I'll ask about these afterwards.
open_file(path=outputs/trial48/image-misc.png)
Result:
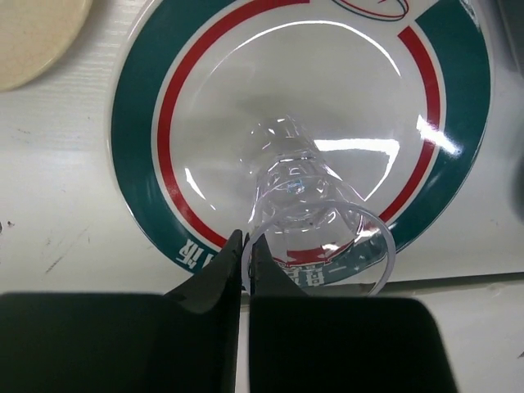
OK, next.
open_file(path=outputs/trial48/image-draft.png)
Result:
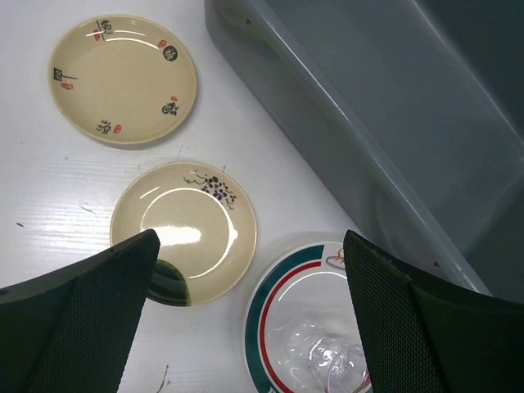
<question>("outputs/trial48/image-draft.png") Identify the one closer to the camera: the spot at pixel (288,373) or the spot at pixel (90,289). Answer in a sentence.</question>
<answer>Looking at the spot at pixel (288,373) and the spot at pixel (90,289), the camera sits closer to the spot at pixel (90,289).</answer>
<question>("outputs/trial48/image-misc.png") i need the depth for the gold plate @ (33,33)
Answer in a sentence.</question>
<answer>The z-distance from the camera to the gold plate @ (33,33) is 13.2 cm.</answer>
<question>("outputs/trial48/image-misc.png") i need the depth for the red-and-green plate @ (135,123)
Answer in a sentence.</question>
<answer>The z-distance from the camera to the red-and-green plate @ (135,123) is 15.2 cm.</answer>
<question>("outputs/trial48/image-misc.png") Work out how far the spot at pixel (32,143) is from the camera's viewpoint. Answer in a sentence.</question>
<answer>The estimated depth of the spot at pixel (32,143) from the camera is 16.4 cm.</answer>
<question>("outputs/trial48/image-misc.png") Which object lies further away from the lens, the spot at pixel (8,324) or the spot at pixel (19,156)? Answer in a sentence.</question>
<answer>Comparing how far the spot at pixel (8,324) and the spot at pixel (19,156) are from the camera, the farther is the spot at pixel (19,156).</answer>
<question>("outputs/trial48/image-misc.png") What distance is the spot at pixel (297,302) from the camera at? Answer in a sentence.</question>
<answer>The spot at pixel (297,302) is at a depth of 3.3 cm.</answer>
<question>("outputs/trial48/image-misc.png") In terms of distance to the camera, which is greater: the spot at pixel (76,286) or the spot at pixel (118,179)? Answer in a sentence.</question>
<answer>Out of the spot at pixel (76,286) and the spot at pixel (118,179), the one further from the camera is the spot at pixel (76,286).</answer>
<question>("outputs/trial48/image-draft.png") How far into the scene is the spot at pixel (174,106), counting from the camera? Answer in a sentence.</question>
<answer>The scene depth at the spot at pixel (174,106) is 36.3 cm.</answer>
